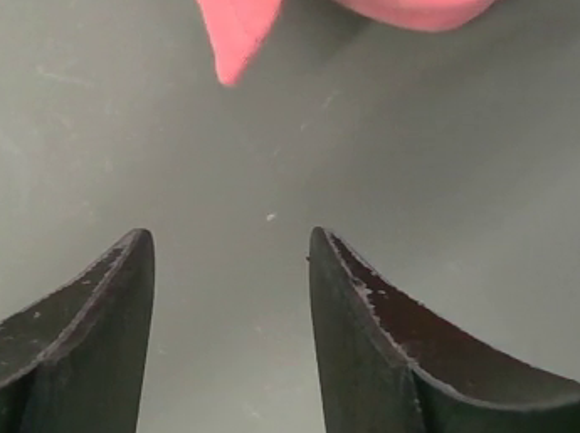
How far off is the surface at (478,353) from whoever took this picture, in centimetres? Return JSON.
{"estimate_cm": 8.7}

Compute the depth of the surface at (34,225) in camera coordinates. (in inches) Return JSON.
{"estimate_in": 10.0}

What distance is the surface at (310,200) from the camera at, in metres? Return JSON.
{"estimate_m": 0.238}

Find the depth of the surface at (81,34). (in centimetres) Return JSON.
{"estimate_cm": 23.5}

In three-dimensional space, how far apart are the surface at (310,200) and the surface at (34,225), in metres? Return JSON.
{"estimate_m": 0.109}

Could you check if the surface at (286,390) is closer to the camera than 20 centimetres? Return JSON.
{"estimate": false}

